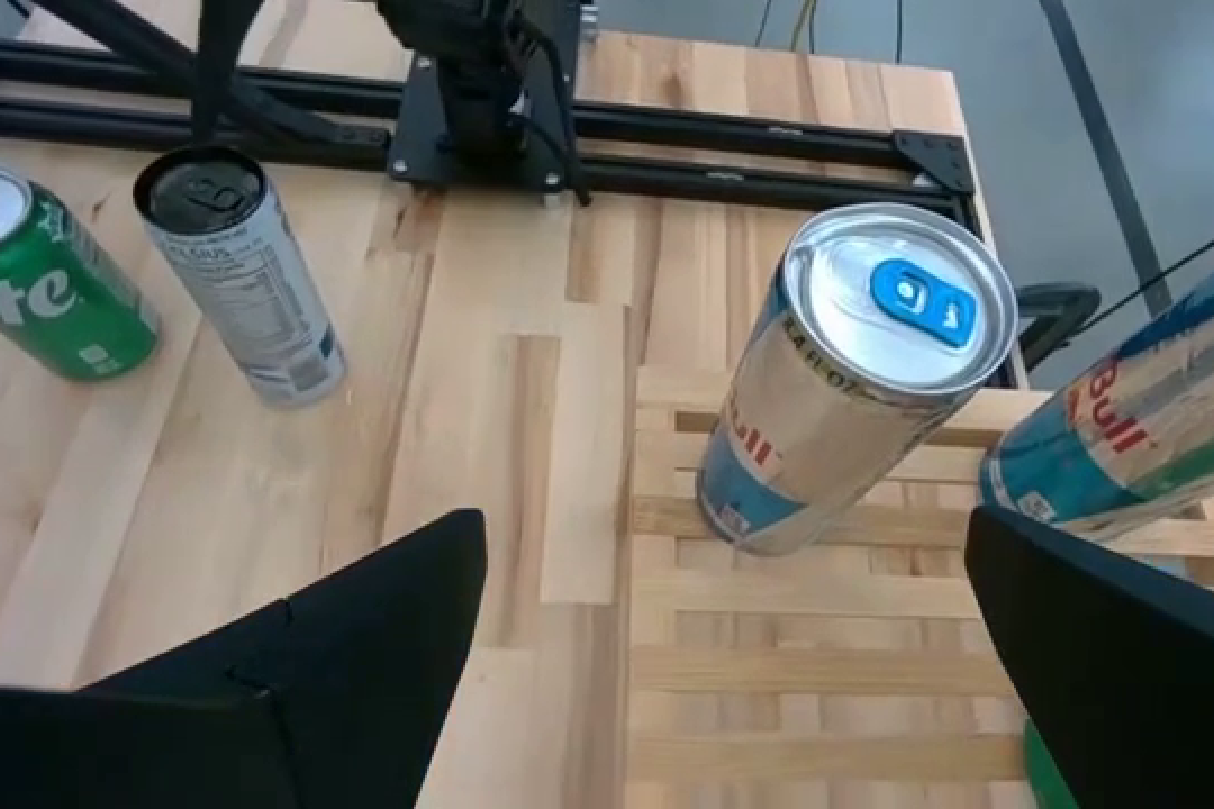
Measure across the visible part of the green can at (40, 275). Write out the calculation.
Physical size: about 6.6 cm
Endpoints: (0, 328), (79, 225)
Size in pixels = sqrt((79 - 0)^2 + (328 - 225)^2) = 130 px
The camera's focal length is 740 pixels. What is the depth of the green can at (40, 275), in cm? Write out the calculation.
Distance from the camera = focal length * physical size / size in pixels = 740 * 6.6 / 130 = 37.6 cm
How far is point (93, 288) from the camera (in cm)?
39.1
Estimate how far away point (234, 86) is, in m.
0.487
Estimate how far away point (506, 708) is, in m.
0.390
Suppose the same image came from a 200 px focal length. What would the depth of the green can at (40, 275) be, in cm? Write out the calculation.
Distance from the camera = focal length * physical size / size in pixels = 200 * 6.6 / 130 = 10.2 cm
